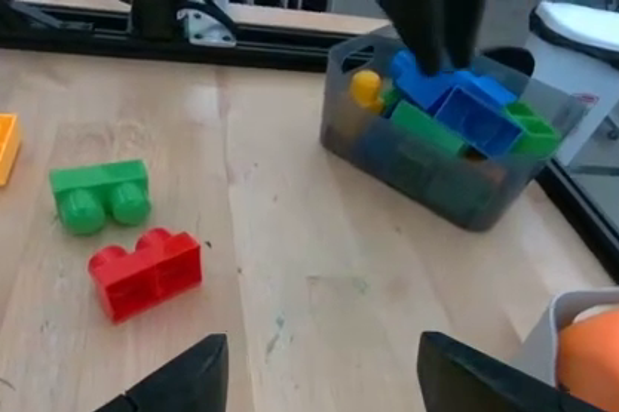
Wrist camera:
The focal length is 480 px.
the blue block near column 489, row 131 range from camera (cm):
37.8
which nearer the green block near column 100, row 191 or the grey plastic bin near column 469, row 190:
green block
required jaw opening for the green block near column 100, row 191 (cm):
4.1
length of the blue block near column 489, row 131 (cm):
6.4
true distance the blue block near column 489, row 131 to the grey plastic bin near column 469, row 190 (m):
0.050
